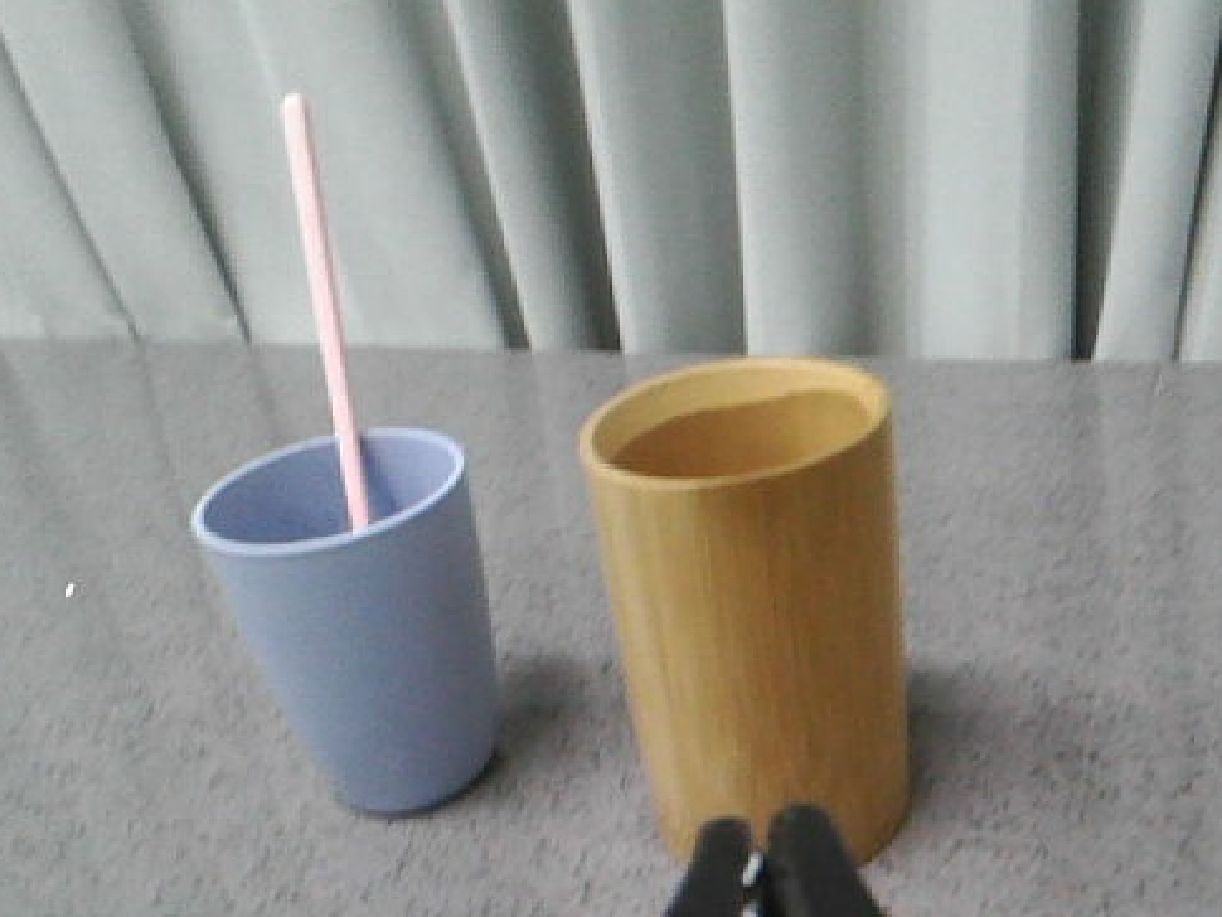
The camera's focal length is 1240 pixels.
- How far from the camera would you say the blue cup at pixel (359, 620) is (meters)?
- 0.35 meters
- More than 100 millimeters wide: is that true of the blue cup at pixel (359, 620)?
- No
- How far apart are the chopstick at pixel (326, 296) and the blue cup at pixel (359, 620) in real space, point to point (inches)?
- 5 inches
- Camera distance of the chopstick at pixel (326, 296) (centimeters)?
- 40 centimeters
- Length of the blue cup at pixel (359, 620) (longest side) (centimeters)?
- 12 centimeters
